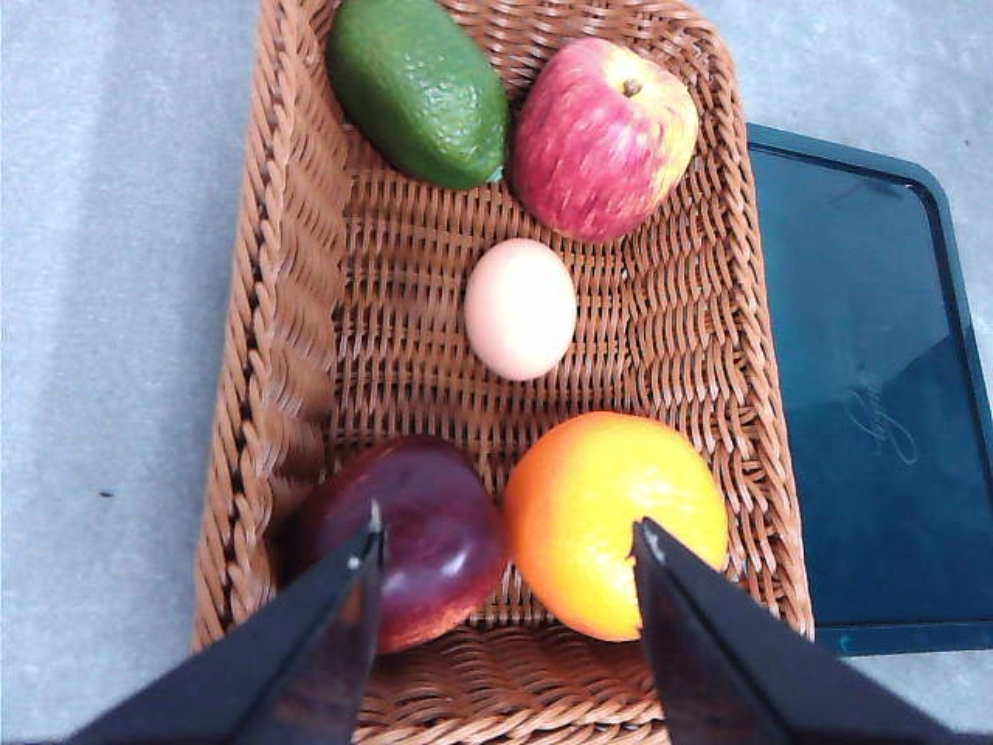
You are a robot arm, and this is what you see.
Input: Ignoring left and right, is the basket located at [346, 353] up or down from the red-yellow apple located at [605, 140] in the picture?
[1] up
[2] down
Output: 2
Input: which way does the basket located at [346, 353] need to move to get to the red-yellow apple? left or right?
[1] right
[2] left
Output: 1
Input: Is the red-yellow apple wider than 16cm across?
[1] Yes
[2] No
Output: 2
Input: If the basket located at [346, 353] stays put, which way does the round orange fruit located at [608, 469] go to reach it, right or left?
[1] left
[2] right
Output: 1
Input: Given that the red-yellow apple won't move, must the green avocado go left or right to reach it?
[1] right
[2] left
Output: 1
